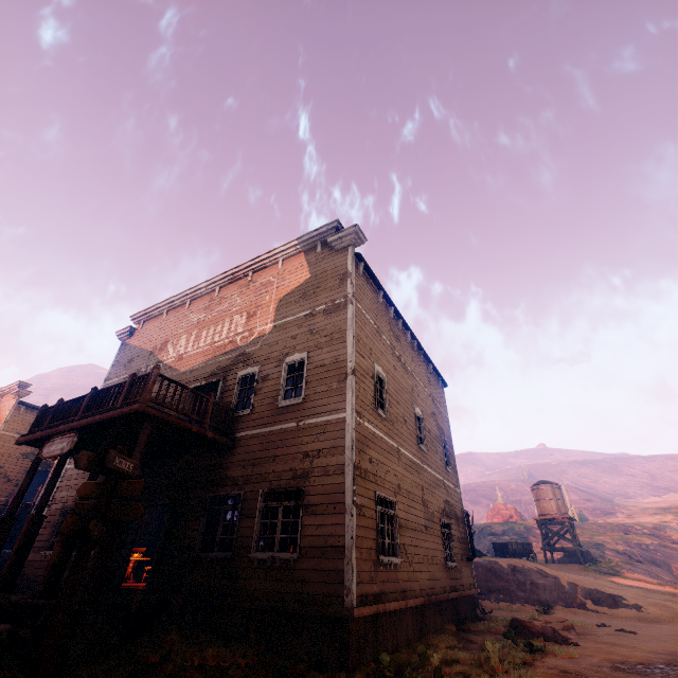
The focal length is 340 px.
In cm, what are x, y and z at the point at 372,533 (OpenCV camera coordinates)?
(80, 468, 816)

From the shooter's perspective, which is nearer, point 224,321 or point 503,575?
point 224,321

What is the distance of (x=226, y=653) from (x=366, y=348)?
7.86 m

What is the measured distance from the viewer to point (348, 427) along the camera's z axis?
8.67m

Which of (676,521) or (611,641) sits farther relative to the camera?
(676,521)

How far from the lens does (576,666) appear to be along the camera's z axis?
747cm

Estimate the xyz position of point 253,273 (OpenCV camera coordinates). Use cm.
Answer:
(-378, -289, 1503)

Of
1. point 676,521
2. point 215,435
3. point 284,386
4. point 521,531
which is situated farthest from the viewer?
point 676,521

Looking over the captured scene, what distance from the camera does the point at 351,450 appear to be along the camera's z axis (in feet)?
27.2

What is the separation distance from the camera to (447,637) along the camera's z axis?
9.48m

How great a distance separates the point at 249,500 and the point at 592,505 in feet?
270

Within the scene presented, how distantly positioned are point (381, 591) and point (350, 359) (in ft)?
18.4

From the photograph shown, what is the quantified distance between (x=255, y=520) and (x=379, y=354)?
638 cm

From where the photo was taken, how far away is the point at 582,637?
10930mm

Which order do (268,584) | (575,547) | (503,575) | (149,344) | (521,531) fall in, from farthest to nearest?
(521,531)
(575,547)
(503,575)
(149,344)
(268,584)

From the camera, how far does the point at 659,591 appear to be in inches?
768

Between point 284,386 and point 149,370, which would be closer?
point 284,386

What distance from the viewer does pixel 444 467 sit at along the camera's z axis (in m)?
15.8

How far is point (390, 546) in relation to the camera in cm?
898

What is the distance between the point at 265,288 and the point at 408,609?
11584mm

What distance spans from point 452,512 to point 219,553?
10588mm

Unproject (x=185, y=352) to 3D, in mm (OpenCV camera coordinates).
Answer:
(-6579, 569, 14570)

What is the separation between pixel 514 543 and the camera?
97.6ft
